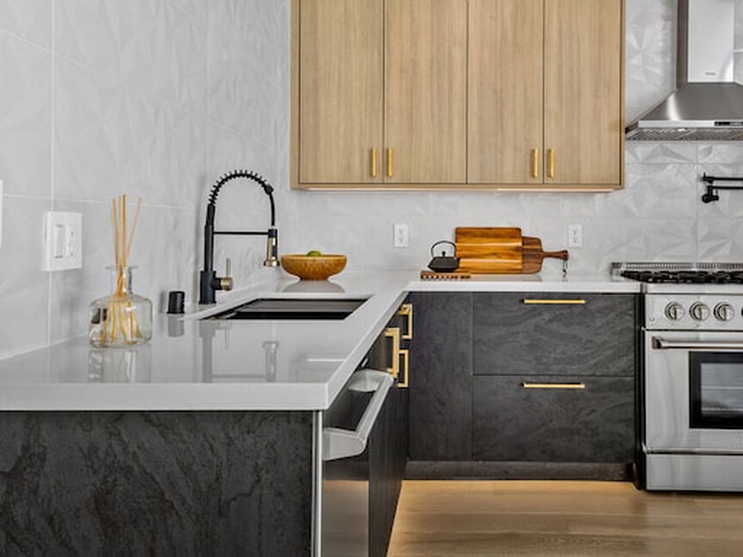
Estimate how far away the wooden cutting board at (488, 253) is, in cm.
371.1
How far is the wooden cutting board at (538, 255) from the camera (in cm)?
371.5
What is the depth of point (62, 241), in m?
1.48
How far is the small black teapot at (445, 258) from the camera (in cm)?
331.2
